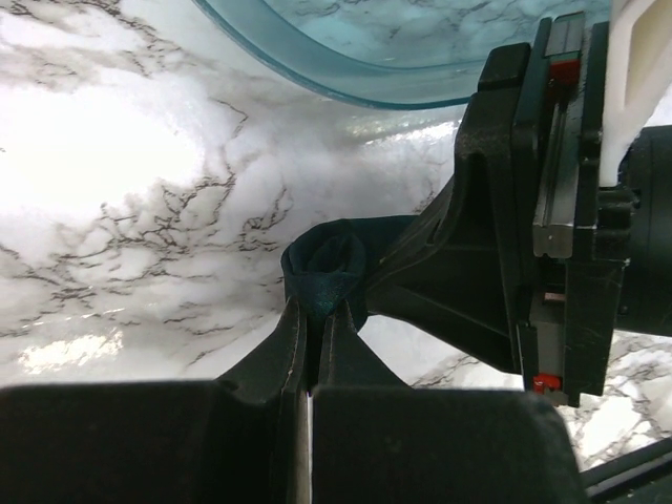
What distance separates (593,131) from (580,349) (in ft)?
0.19

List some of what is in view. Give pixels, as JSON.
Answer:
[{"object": "small roll", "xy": [327, 271]}]

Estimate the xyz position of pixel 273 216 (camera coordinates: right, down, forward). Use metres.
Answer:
(-0.030, -0.019, 0.191)

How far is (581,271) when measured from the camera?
0.09 meters

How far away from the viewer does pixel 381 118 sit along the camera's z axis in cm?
20.2

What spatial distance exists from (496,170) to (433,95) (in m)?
0.14

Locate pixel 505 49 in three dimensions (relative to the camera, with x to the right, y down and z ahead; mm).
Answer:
(45, -56, 110)

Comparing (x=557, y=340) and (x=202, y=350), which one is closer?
(x=557, y=340)

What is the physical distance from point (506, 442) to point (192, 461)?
0.98 inches

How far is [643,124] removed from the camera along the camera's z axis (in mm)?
73

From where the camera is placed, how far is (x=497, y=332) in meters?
0.14

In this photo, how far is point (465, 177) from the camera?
0.313 feet

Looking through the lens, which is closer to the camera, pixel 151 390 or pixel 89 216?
pixel 151 390

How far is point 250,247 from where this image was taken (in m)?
0.19

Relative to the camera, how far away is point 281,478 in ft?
0.22

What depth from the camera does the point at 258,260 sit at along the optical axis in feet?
0.63

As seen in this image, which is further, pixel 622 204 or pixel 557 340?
pixel 557 340

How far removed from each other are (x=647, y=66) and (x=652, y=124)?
25.5 cm
